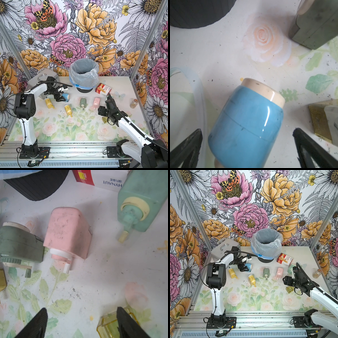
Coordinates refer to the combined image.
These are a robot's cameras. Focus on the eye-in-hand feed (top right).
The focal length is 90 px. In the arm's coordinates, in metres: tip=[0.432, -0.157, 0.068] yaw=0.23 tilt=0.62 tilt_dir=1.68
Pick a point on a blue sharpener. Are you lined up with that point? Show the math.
Blue sharpener: at (245, 123)
Where the gripper would land if lowered vertically: (249, 134)
Gap right in the image ≈ -0.004 m
Gap up in the image ≈ 0.016 m
Image right, in the arm's axes = (cos(yaw), sin(yaw)) = (cos(0.23), sin(0.23)) = (0.974, 0.228)
Image up, in the arm's axes = (-sin(yaw), cos(yaw)) = (-0.228, 0.974)
Move = gap right × image right + gap up × image up = -0.004 × (0.974, 0.228) + 0.016 × (-0.228, 0.974) = (-0.008, 0.015) m
Target = tip + move = (0.432, -0.157) + (-0.008, 0.015) = (0.424, -0.142) m
Distance to move = √((-0.008)² + 0.015²) = 0.017 m
Lined up (within 0.02 m)? 0.017 < 0.02, so yes
